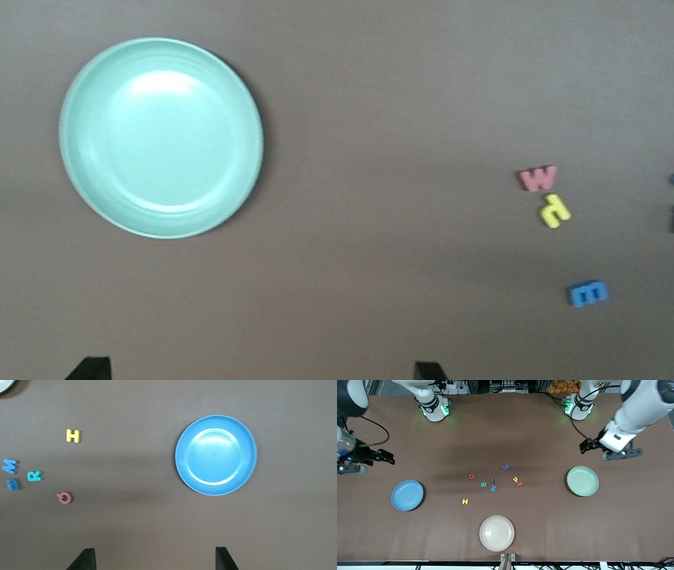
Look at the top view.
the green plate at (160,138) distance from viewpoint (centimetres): 52.7
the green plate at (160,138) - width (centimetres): 20.3
